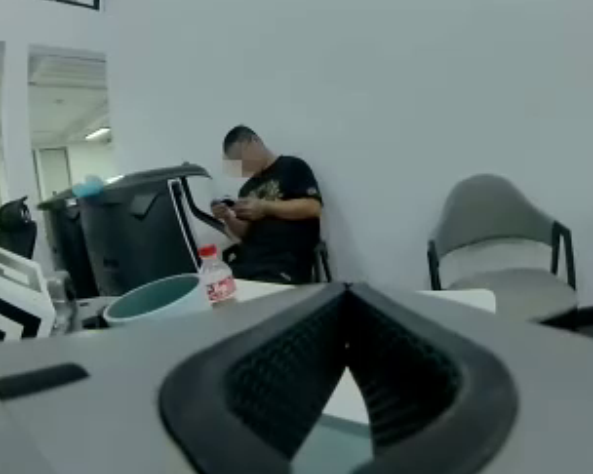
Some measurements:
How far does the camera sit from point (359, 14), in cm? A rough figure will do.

approximately 106 cm

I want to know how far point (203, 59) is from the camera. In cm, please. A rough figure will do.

approximately 162 cm

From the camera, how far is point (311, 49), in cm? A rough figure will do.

approximately 125 cm

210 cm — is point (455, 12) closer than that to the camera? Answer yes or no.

yes

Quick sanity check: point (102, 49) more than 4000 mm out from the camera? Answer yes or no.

no

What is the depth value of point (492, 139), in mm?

approximately 992 mm

